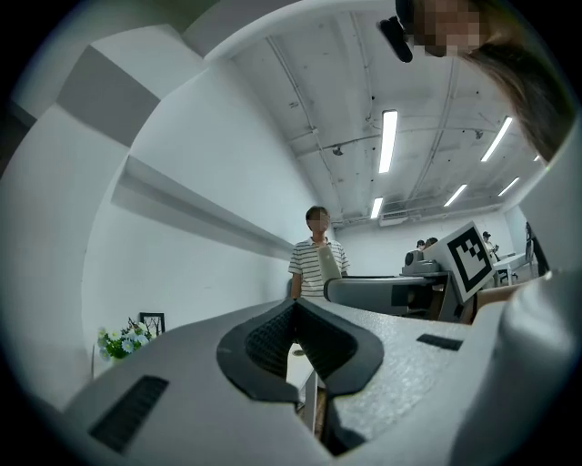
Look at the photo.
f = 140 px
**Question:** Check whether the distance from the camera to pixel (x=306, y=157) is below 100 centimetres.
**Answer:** no

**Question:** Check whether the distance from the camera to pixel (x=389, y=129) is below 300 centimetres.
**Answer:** yes

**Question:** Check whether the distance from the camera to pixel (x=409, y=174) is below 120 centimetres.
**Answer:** no

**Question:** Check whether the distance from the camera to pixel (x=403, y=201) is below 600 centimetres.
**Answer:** yes

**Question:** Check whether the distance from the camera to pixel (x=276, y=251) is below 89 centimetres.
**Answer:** no

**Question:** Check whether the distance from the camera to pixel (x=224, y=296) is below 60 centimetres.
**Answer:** no

